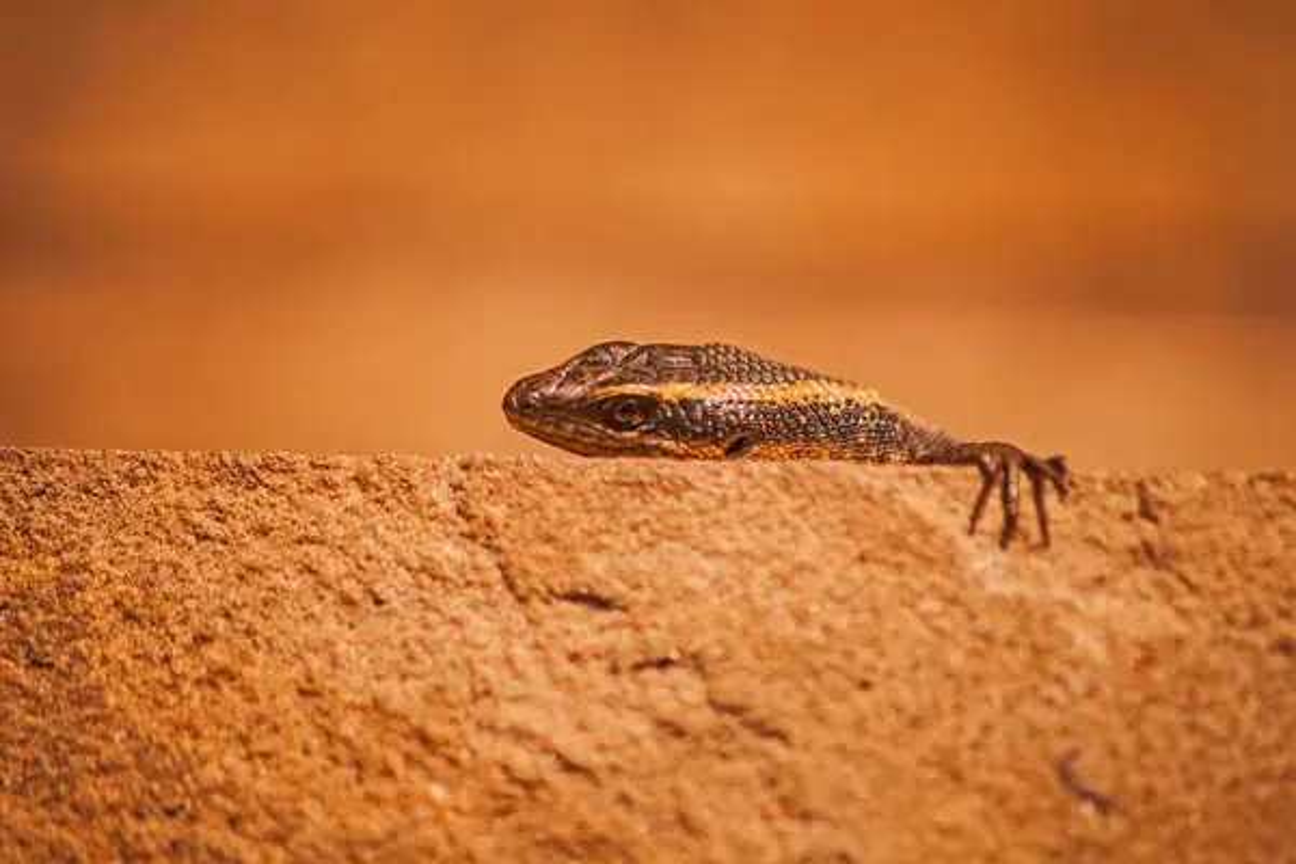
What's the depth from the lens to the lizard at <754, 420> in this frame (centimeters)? Looks like 14.7cm.
